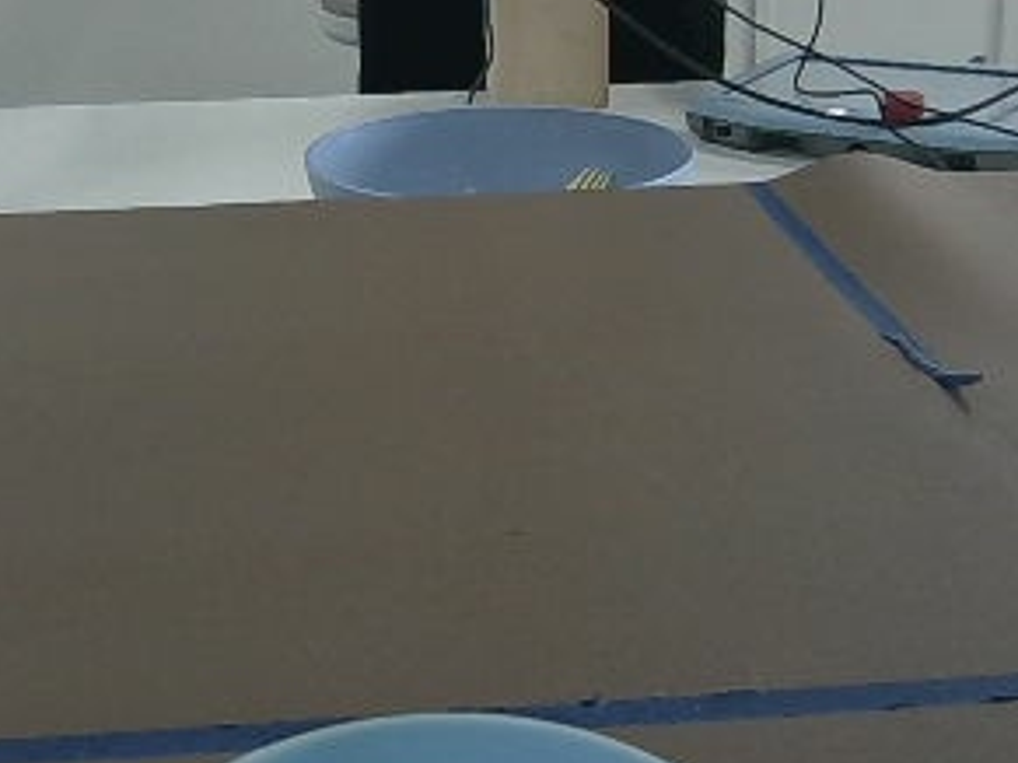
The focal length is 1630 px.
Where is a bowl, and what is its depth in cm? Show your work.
Position in the image: (470, 148)
Endpoints: (305, 155), (686, 144)
Size in the image = √((686 - 305)² + (155 - 144)²) = 381 px
True size ≈ 19.6 cm
Distance from the camera = focal length × true size / size in the image = 1630 × 19.6 / 381 = 83.9 cm
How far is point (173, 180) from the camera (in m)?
1.147
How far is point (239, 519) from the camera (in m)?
0.433
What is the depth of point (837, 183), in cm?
71.9
